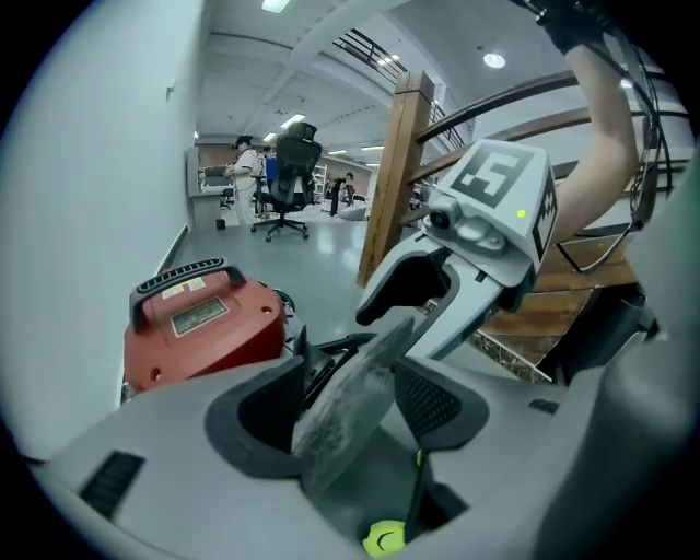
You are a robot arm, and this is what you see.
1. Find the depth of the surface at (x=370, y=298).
15.8 cm
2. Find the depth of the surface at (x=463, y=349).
70.0 cm
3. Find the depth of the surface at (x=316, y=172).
466.1 cm
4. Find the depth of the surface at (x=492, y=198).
8.7 cm
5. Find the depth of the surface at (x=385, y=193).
79.7 cm
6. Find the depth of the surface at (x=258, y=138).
405.9 cm
